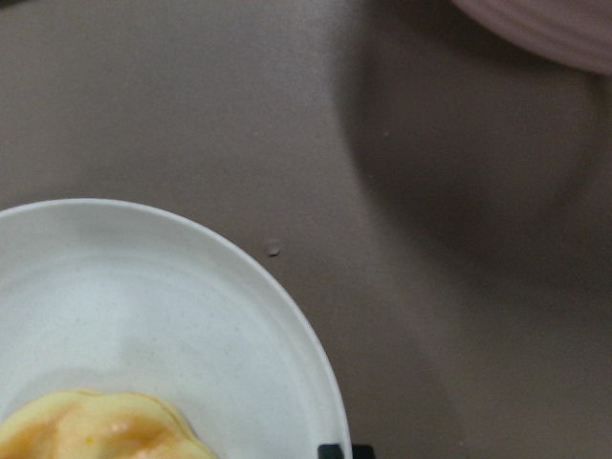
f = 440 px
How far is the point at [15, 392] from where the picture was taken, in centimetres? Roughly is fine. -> 16 centimetres, roughly.
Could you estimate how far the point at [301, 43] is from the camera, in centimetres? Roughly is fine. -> The point at [301, 43] sits about 17 centimetres away.
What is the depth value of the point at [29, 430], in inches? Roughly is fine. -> Estimated at 6 inches.
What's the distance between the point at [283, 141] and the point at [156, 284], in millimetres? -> About 73 millimetres apart.
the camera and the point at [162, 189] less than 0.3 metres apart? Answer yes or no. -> yes
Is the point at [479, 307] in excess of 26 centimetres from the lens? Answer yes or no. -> no
